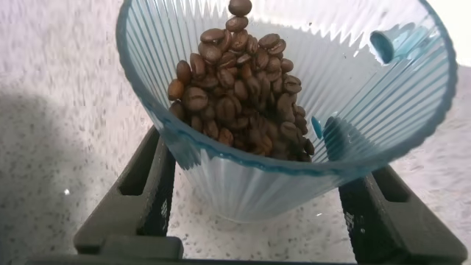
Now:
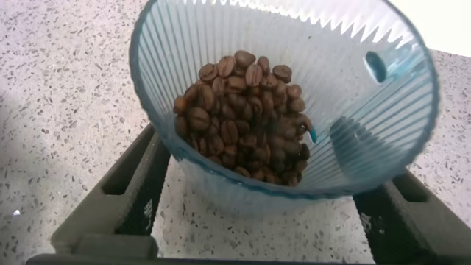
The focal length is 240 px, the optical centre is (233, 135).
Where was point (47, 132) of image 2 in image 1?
[84, 129]
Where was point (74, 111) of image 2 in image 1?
[104, 112]
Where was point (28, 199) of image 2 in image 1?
[74, 181]
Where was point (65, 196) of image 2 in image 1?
[101, 179]
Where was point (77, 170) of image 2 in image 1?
[109, 159]
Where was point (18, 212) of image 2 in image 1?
[67, 191]
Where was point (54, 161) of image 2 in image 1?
[91, 152]
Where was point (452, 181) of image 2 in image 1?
[413, 167]
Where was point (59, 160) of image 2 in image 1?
[95, 152]
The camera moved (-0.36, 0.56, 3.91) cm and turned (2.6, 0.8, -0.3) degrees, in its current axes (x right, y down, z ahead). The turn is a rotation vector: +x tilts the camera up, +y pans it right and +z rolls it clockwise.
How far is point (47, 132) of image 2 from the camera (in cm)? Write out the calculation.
Match in image 1: (84, 129)
Lens distortion: small
Without the rotation = (84, 129) rotated by (-2.6, -0.8, 0.3) degrees = (79, 139)
Disparity in x = 79 - 47 = 32 px
Pixels from centre = 79 - 233 = -154 px
Depth = (focal length * move right - pixels from centre * move ahead) / disparity = (240 * (-0.36) - (-154) * 3.91) / 32 = (-86.4 - (-602.14)) / 32 = 515.74 / 32 = 16.1 cm
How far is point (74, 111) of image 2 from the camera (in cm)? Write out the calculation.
Match in image 1: (104, 112)
Lens distortion: small
Without the rotation = (104, 112) rotated by (-2.6, -0.8, 0.3) degrees = (100, 122)
Disparity in x = 100 - 74 = 26 px
Pixels from centre = 100 - 233 = -133 px
Depth = (focal length * move right - pixels from centre * move ahead) / disparity = (240 * (-0.36) - (-133) * 3.91) / 26 = (-86.4 - (-520.03)) / 26 = 433.63 / 26 = 16.7 cm
